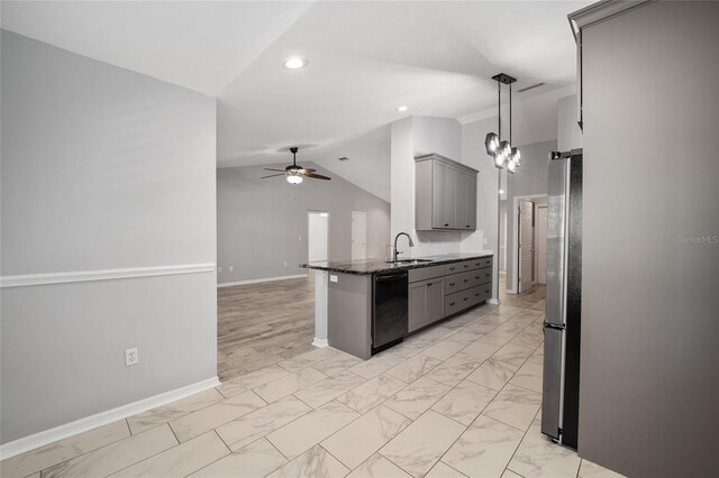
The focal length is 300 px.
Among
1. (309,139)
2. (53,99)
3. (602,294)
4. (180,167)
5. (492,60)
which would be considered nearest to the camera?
(602,294)

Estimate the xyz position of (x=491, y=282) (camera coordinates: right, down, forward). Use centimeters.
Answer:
(238, 78, 547)

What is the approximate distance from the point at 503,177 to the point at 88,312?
23.8 feet

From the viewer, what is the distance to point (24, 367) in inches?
71.7

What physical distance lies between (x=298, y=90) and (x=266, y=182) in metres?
5.46

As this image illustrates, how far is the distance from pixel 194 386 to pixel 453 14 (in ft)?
11.3

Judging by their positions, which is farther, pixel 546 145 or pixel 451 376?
pixel 546 145

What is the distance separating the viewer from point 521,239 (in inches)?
267

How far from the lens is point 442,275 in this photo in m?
4.06

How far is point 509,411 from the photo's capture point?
219 cm

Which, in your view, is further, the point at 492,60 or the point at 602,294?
the point at 492,60

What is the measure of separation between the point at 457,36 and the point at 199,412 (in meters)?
3.47

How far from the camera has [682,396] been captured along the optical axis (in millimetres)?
1384

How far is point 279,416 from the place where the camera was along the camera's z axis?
2113 mm

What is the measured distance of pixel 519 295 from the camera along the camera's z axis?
6.37 m

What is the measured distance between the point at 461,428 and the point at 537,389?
935mm

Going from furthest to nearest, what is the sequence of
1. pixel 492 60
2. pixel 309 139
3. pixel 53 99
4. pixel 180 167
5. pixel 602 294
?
pixel 309 139 → pixel 492 60 → pixel 180 167 → pixel 53 99 → pixel 602 294

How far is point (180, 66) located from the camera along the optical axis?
2.19 m

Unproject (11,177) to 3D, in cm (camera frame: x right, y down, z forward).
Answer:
(-202, -36, 177)

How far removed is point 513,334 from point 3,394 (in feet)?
14.8

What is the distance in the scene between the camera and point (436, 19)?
85.7 inches

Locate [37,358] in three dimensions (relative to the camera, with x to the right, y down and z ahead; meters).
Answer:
(-1.97, 0.73, 1.86)

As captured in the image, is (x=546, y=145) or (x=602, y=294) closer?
(x=602, y=294)
